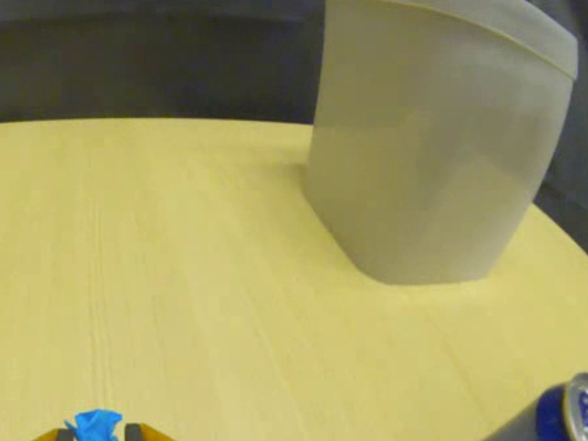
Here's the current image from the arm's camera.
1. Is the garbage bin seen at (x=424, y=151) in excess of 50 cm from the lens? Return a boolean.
False
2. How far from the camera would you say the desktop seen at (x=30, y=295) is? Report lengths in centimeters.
Its depth is about 24.9 cm.
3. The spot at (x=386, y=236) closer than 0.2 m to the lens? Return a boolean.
False
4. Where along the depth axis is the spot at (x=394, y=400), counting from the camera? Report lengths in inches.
The depth is 10.6 in.
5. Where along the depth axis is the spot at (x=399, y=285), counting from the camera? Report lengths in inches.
15.4 in from the camera.
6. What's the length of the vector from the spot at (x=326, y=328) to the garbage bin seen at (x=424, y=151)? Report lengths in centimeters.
Looks like 17.1 cm.
